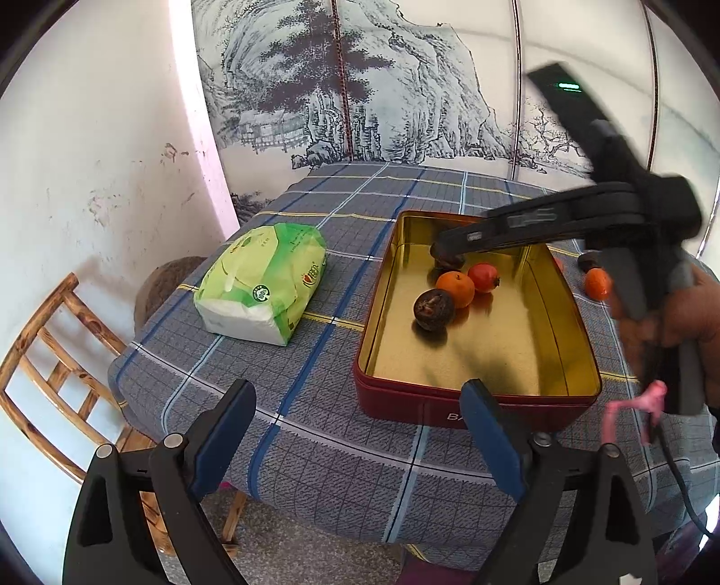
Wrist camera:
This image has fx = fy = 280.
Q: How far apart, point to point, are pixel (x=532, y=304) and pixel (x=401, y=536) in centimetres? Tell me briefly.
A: Around 24.8cm.
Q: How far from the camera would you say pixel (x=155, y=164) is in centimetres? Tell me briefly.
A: About 62.9cm.
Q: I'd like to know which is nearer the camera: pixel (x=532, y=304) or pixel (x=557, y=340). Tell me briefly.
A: I'd say pixel (x=557, y=340).
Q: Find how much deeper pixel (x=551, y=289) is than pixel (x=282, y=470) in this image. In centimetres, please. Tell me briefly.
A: 7.1cm farther.
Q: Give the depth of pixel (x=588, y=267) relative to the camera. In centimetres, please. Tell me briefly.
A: 27.6cm or so.
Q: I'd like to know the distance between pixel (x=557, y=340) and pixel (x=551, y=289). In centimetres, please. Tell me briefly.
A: approx 5.5cm
